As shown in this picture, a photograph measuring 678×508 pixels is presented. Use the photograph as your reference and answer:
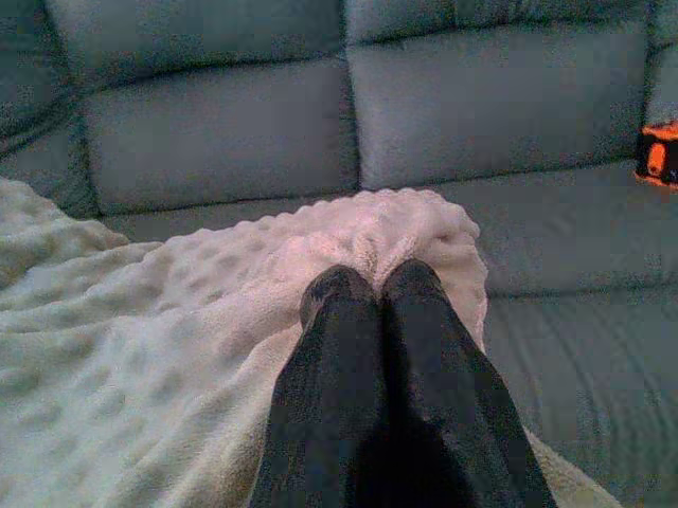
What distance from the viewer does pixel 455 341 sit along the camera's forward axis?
2.65 inches

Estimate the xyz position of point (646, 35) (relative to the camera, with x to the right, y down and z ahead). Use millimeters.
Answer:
(614, -424, 842)

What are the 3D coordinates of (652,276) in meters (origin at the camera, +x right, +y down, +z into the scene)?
(0.432, 0.039, 0.580)

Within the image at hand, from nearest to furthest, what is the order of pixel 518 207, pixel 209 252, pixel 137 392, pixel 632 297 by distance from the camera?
pixel 137 392, pixel 209 252, pixel 632 297, pixel 518 207

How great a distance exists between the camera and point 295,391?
6.1 centimetres

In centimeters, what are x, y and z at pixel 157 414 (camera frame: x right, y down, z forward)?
(-4.4, 4.1, 10.3)

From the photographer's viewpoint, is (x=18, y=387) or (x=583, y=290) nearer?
(x=18, y=387)

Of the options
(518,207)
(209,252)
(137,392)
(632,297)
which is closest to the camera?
(137,392)

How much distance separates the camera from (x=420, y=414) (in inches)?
2.31

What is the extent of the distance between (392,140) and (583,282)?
42.6cm

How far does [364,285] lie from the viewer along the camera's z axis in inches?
3.39

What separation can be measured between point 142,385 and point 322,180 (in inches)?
30.34

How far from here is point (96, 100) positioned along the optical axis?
85.4 cm

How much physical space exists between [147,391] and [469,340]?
8.4 cm

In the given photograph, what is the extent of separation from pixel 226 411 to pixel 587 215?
0.751m

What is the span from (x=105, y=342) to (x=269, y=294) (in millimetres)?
58

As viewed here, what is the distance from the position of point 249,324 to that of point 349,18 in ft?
2.692

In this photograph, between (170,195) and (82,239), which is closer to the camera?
(82,239)

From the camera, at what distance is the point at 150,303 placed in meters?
0.157

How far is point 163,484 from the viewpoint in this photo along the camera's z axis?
0.081 m

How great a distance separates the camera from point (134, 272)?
166mm

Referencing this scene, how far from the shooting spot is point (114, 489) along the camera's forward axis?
0.267ft

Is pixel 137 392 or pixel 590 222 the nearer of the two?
pixel 137 392
